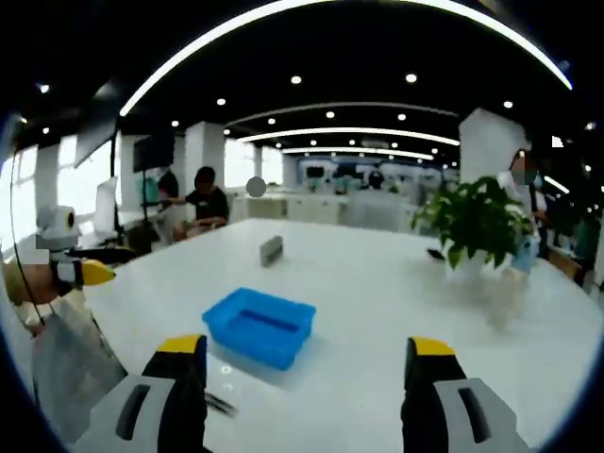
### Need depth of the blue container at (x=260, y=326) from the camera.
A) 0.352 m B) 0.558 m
A)

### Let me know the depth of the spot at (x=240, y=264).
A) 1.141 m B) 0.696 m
B)

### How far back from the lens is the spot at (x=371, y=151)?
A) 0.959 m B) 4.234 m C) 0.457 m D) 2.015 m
B)

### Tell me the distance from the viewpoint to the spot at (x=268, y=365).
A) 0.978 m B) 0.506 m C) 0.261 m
C)

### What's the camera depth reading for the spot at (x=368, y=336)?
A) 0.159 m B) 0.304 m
B)

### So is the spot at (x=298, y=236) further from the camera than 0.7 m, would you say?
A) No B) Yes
B)

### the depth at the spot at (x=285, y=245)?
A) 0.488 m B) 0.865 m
B)

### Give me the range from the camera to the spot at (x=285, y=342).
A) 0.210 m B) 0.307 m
B)

